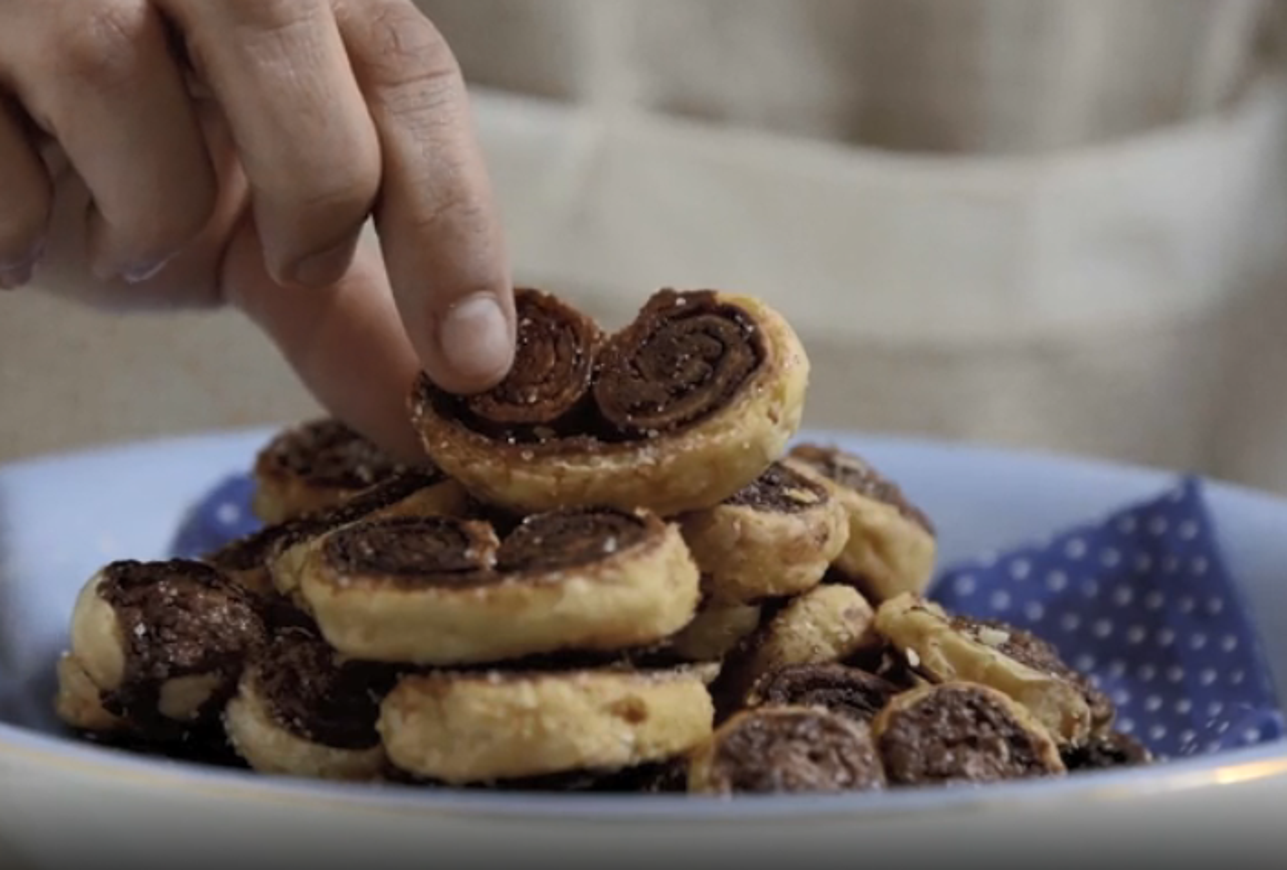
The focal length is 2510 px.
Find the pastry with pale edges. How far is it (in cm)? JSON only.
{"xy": [496, 585], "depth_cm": 41.9}
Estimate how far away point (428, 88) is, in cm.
49.5
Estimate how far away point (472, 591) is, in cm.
41.8
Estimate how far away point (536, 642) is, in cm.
42.1
